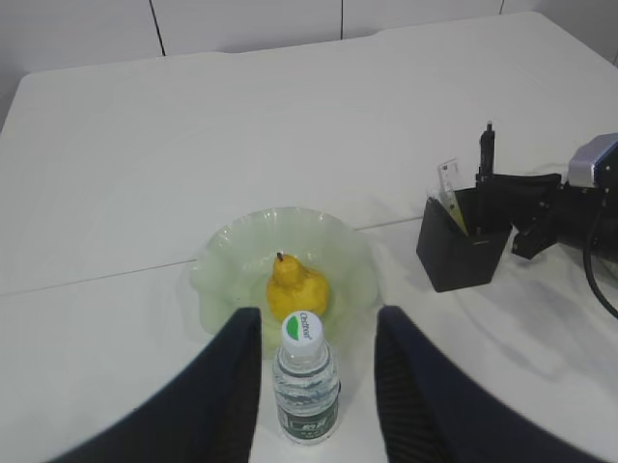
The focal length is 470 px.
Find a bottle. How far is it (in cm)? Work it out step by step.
Location: (305, 380)
Edges: (273, 377), (337, 377)
Apparent span = 337 − 273 = 64 px
True span ≈ 5.3 cm
Distance = focal length × true span / apparent span = 470 × 5.3 / 64 = 38.9 cm
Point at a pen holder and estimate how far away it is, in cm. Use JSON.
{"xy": [458, 260], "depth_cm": 54.9}
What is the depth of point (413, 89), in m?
0.932
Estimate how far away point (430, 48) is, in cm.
104.6
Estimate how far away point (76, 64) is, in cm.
101.8
